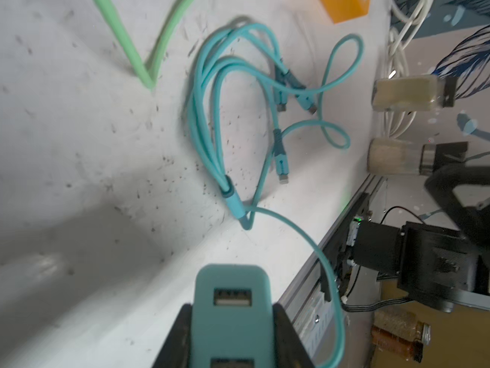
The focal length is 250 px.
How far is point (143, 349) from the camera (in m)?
0.128
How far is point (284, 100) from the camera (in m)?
0.192
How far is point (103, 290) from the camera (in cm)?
10.9
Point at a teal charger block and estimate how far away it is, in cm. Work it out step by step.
Location: (232, 362)
Endpoints: (191, 333), (273, 333)
Apparent span = 273 - 191 = 82 px
Real span ~ 2.5 cm
Distance from the camera = focal length * real span / apparent span = 250 * 2.5 / 82 = 7.6 cm
